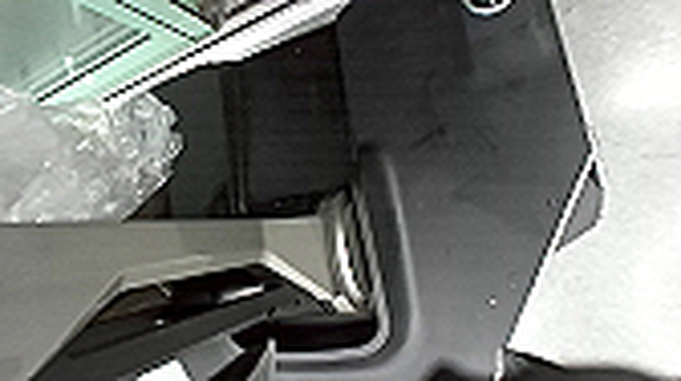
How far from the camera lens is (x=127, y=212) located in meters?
0.311

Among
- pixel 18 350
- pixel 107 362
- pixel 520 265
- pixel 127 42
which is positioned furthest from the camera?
pixel 127 42

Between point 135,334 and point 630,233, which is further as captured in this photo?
point 630,233

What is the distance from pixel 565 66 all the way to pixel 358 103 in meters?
0.211

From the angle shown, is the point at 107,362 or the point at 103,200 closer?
the point at 107,362

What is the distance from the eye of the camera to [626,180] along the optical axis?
56.3cm

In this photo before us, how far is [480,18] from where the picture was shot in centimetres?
38.3

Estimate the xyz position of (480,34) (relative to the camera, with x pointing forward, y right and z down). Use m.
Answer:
(0.383, 0.147, -0.164)

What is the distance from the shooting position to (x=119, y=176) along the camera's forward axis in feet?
1.019

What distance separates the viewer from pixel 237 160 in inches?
19.41

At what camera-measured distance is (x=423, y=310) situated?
0.387m

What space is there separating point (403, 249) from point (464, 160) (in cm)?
11.5

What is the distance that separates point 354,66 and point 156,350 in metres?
0.349

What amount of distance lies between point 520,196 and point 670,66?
40.5cm

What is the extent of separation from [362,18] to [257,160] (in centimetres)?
21.8

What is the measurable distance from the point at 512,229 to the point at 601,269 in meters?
0.328

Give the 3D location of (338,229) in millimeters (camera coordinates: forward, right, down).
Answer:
(352, -1, 37)

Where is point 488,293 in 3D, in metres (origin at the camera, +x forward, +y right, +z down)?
(0.370, 0.150, 0.105)

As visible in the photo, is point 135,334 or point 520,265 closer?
point 135,334

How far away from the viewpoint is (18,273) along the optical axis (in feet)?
0.446

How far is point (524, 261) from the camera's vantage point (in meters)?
0.361

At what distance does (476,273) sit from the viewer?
0.374 metres

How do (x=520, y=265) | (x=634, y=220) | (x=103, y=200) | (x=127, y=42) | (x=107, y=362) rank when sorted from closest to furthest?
(x=107, y=362), (x=103, y=200), (x=520, y=265), (x=634, y=220), (x=127, y=42)
